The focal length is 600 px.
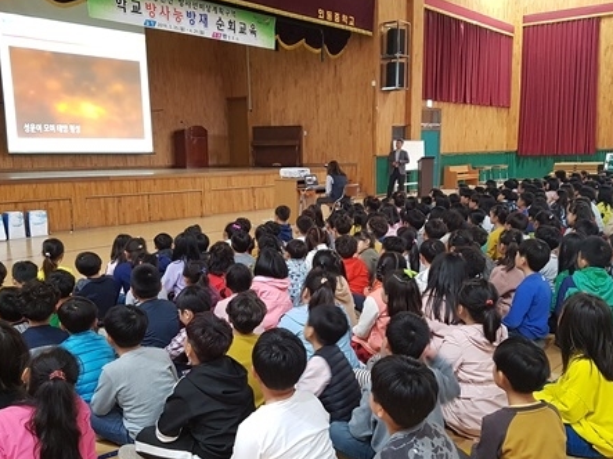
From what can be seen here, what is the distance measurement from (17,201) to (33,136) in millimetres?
2653

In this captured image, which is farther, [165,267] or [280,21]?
[280,21]

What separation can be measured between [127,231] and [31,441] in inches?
254

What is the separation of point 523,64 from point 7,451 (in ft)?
51.7

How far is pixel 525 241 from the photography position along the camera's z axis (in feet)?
11.1

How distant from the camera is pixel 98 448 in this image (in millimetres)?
2430

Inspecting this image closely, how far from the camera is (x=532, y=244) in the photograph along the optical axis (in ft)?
10.9

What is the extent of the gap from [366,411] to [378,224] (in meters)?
2.60

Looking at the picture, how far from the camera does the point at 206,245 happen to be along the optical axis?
4.25 meters

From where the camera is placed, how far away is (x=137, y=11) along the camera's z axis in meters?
8.13

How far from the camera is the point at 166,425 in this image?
80.2 inches

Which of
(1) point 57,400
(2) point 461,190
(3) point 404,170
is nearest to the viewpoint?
(1) point 57,400

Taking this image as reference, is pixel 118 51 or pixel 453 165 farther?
pixel 453 165

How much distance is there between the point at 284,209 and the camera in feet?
17.7

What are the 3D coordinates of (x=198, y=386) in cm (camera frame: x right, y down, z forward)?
(-36, 53, 198)

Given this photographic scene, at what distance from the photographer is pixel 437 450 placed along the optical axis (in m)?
1.42

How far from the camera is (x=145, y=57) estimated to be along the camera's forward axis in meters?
11.0

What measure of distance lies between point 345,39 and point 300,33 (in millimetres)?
1127

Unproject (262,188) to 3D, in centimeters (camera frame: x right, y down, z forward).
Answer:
(-76, -70, 1028)

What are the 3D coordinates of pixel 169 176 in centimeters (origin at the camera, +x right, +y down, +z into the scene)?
(-202, -78, 883)

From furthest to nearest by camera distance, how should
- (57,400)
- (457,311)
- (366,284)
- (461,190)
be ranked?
(461,190) → (366,284) → (457,311) → (57,400)

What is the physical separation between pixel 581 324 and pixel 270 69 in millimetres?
11509
